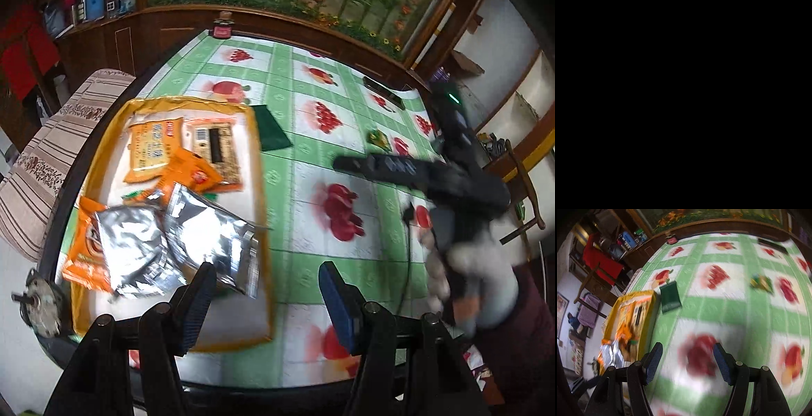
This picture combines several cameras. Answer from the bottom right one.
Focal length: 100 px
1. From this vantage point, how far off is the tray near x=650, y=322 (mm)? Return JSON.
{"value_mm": 222}
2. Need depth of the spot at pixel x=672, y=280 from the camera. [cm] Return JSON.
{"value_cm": 28.5}
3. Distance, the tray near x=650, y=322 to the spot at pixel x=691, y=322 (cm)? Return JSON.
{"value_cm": 9.8}
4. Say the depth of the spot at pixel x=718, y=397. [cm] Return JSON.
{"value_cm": 12.6}
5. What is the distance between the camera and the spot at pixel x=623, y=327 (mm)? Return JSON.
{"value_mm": 215}
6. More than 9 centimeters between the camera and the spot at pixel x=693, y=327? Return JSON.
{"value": true}
